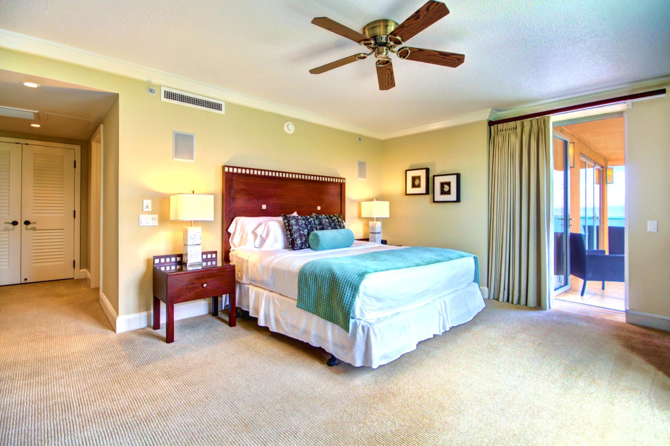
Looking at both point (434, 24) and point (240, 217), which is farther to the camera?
point (240, 217)

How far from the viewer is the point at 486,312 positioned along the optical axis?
12.4ft

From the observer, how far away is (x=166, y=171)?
342cm

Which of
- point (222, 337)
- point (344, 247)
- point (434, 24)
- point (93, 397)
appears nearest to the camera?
point (93, 397)

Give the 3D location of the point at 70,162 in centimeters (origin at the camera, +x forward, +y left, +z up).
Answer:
(532, 451, 102)

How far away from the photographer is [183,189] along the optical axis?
139 inches

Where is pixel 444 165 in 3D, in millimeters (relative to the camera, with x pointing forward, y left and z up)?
(4891, -1715, 895)

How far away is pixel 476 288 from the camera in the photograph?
137 inches

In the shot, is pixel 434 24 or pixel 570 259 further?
pixel 570 259

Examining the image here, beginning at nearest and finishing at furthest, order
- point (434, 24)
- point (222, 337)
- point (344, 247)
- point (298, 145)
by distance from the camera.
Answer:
point (434, 24), point (222, 337), point (344, 247), point (298, 145)

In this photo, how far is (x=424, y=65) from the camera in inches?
120

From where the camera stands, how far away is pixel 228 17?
2.37 m

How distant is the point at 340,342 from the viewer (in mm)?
2359

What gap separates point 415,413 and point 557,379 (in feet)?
3.94

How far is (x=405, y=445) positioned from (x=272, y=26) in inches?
117

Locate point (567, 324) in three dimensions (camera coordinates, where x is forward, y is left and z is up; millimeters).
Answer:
(3383, -2521, -1105)

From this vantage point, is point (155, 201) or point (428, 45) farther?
point (155, 201)

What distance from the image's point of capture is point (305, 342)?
270cm

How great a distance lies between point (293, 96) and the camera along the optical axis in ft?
13.1

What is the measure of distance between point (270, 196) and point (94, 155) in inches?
119

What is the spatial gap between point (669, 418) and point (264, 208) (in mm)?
3963

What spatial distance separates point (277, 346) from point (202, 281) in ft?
3.17

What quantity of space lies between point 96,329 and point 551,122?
5.74m
